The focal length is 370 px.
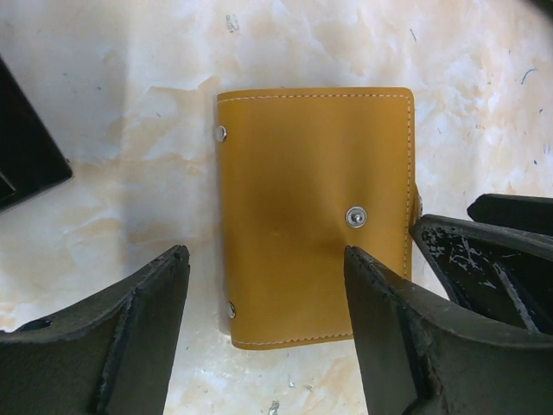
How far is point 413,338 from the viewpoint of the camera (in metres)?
0.081

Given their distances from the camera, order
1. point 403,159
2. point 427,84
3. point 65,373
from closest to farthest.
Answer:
point 65,373
point 403,159
point 427,84

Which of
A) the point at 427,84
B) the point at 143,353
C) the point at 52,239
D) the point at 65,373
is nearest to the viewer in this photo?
the point at 65,373

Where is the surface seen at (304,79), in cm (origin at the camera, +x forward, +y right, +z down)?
(17.5, 1.3, -6.0)

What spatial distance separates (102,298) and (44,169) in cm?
3.8

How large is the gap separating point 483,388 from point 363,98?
0.374ft

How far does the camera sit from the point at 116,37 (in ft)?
0.451

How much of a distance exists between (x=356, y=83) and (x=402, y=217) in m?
0.075

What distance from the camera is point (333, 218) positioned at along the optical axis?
0.151 meters

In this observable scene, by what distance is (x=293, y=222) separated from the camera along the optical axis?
0.488ft

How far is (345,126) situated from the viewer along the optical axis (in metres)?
0.147

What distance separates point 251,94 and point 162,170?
46 mm

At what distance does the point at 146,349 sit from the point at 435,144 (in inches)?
7.35

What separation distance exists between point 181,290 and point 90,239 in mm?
39

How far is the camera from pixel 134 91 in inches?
5.56

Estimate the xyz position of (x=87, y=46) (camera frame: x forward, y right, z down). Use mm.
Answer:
(133, -69, -59)

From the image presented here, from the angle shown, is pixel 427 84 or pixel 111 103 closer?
pixel 111 103

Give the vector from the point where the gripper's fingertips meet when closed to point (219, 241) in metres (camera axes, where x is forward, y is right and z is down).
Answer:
(0.010, -0.019, -0.005)

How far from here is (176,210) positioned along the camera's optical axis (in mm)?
151

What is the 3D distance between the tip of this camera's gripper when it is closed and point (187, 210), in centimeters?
3.7

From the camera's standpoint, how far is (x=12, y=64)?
12.3 cm

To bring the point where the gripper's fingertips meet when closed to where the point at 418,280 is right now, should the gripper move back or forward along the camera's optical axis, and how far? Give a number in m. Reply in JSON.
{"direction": "forward", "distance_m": 0.065}

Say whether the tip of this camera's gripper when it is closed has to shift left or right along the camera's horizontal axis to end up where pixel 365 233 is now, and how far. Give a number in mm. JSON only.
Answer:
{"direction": "right", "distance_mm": 41}

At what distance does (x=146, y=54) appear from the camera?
0.143 meters

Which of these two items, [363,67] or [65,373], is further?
[363,67]

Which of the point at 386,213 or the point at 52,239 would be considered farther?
the point at 386,213

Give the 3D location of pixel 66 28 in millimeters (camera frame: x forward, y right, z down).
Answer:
(130, -75, -64)
